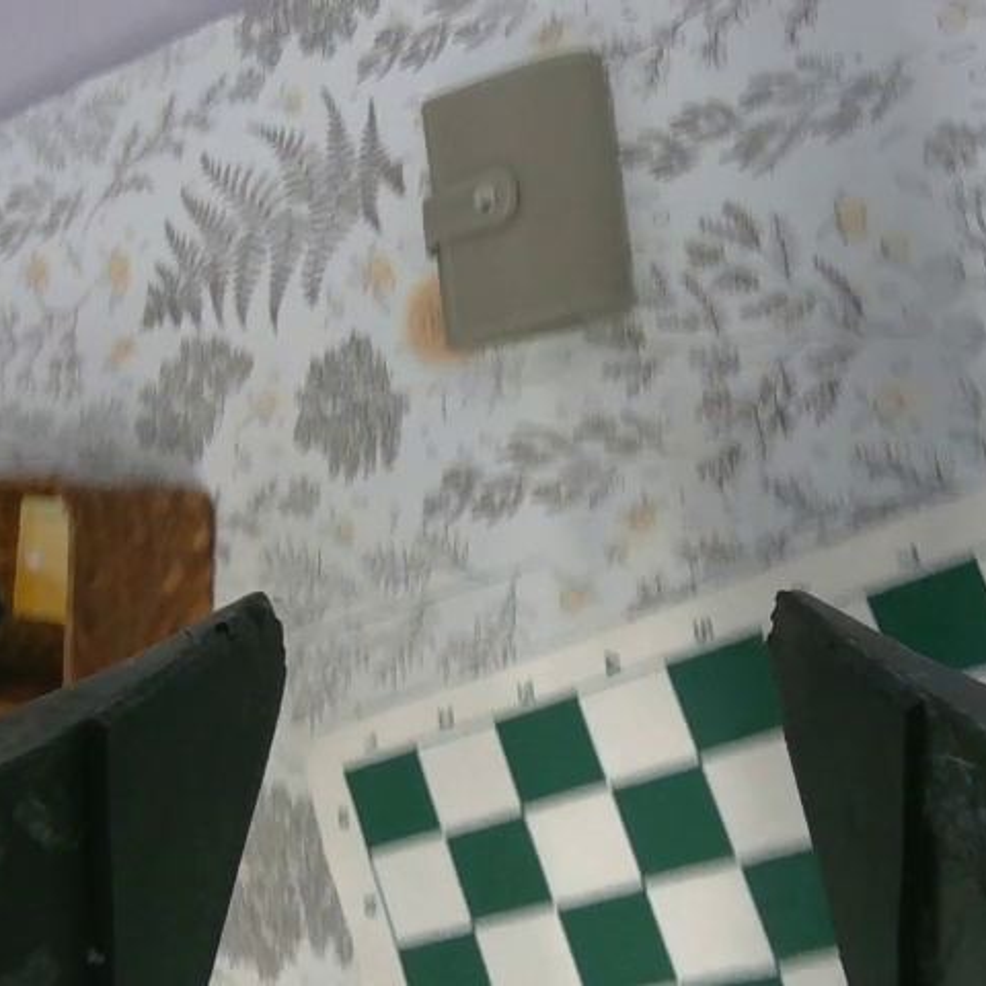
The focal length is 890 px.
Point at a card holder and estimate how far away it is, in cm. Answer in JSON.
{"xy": [524, 206], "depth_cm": 33.8}
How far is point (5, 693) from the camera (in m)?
0.399
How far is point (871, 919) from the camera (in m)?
0.106
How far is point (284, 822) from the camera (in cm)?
38.7
